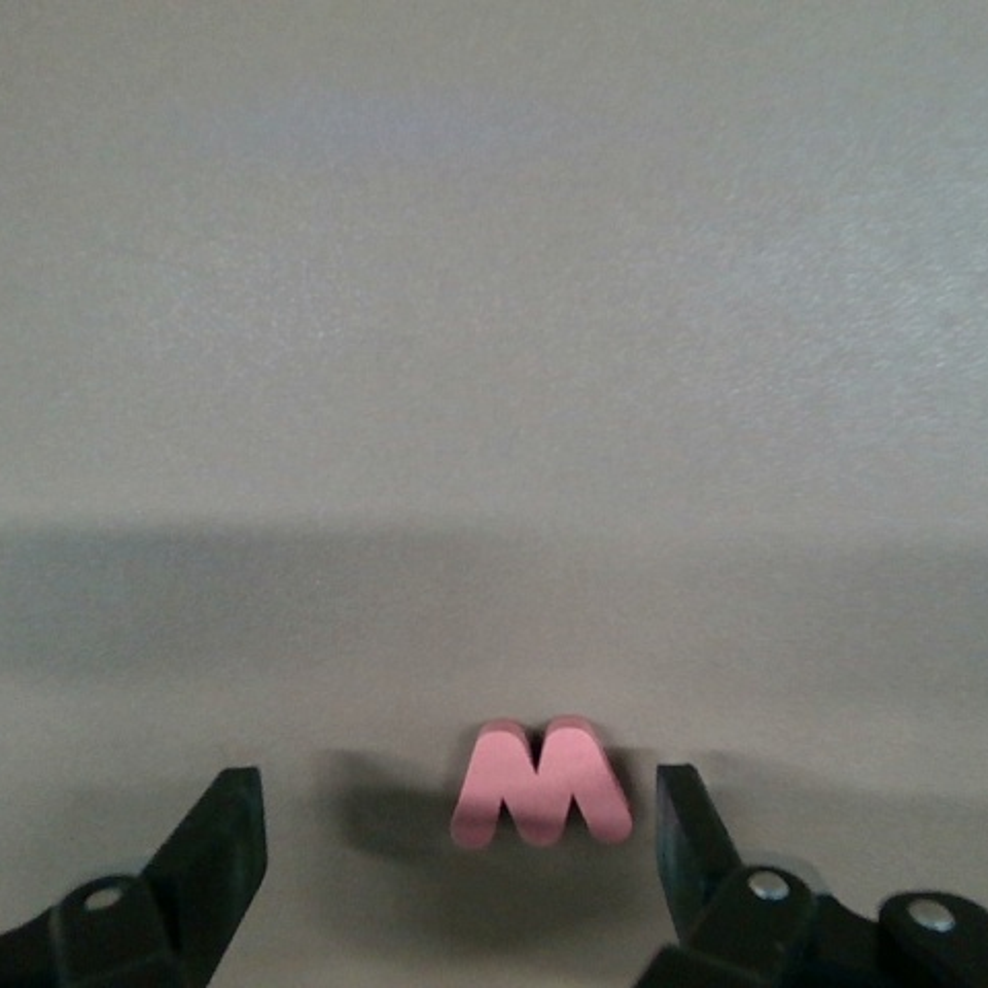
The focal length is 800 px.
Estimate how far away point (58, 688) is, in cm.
17.5
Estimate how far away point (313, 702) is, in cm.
16.9
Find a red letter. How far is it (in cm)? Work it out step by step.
Pixel: (575, 770)
Edge pixels: (464, 783), (616, 779)
Apparent size = √((616 − 464)² + (783 − 779)²) = 152 px
Real size ≈ 3.0 cm
Distance from the camera = focal length × real size ÷ apparent size = 800 × 3.0 ÷ 152 = 15.8 cm
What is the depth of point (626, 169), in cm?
15.5
